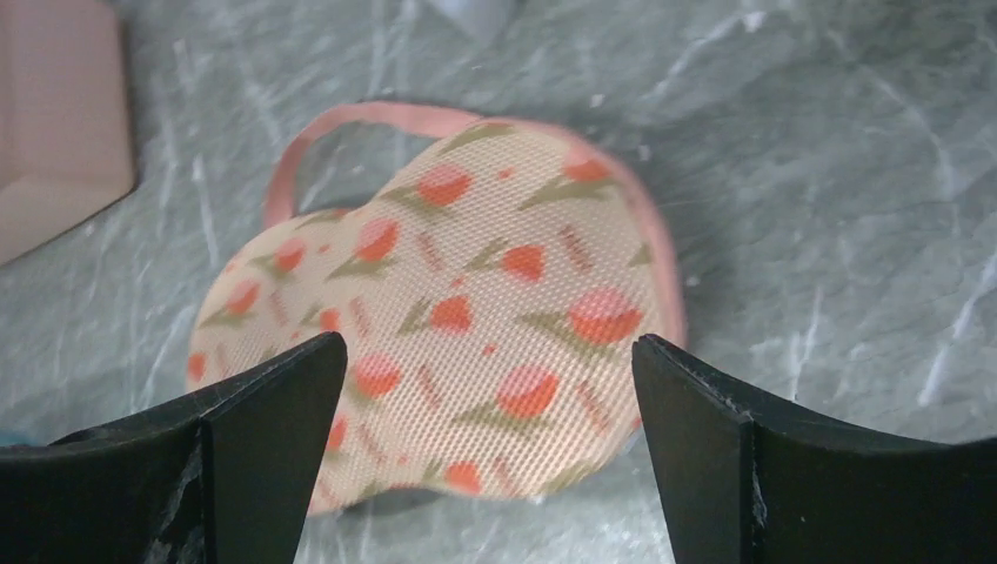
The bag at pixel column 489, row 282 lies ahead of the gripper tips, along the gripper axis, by 6.6 centimetres.
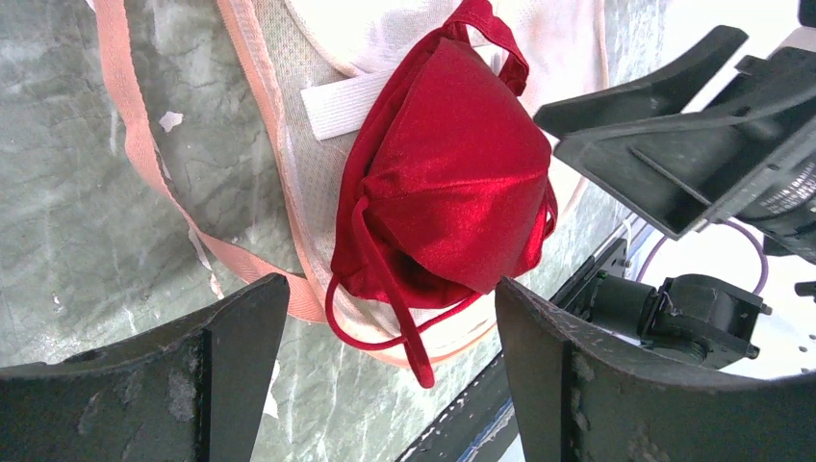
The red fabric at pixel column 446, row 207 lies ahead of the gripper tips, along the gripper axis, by 2.8 centimetres.
